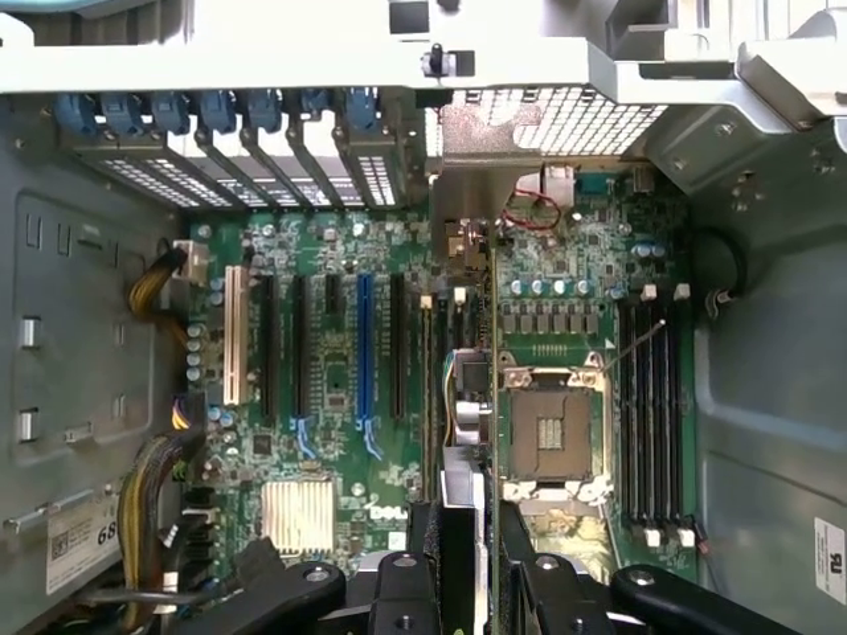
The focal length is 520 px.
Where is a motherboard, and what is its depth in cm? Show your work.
Pixel: (327, 324)
Edges: (188, 381), (691, 375)
Apparent size = √((691 − 188)² + (381 − 375)²) = 503 px
True size ≈ 31.9 cm
Distance = focal length × true size ÷ apparent size = 520 × 31.9 ÷ 503 = 33.0 cm
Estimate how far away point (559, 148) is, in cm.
28.7
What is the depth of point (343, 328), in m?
0.334
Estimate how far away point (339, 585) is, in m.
0.090
